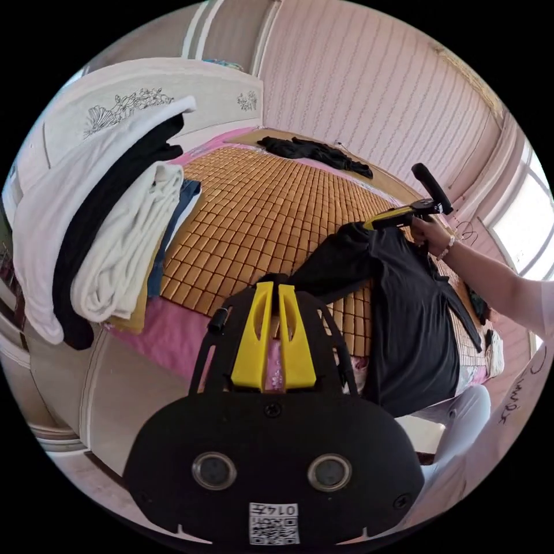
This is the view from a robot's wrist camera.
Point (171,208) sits 269 millimeters from the camera.
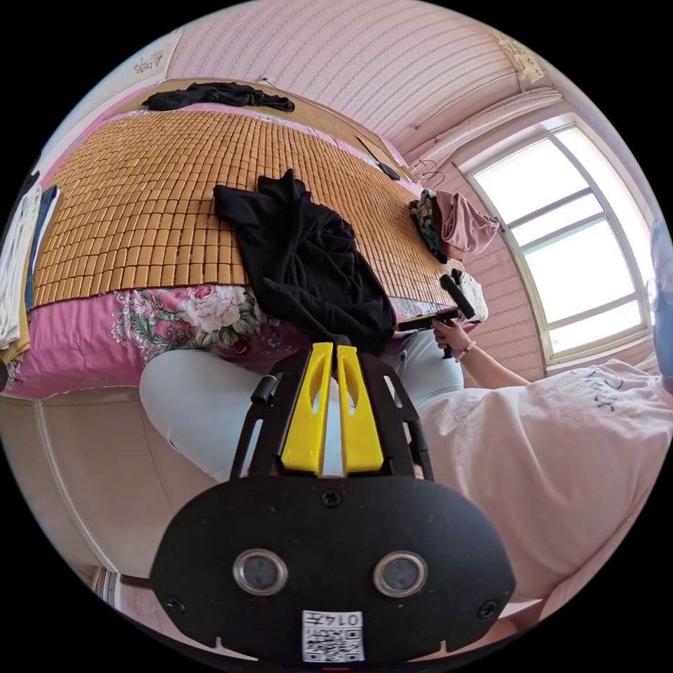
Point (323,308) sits 345 millimeters from the camera.
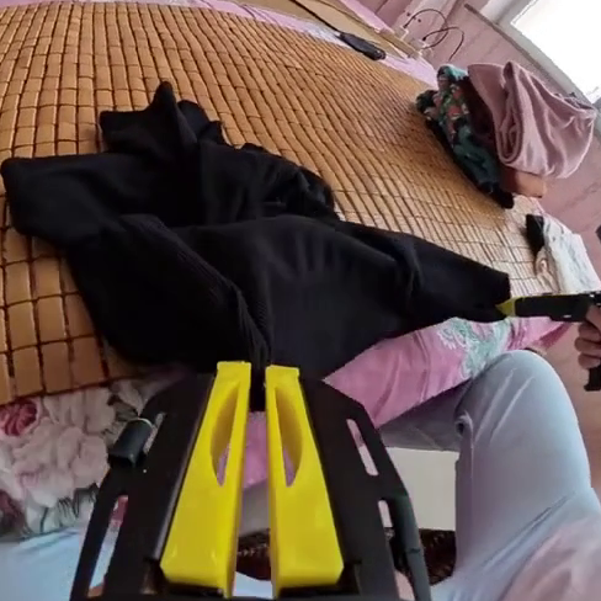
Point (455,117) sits 728 millimeters from the camera.
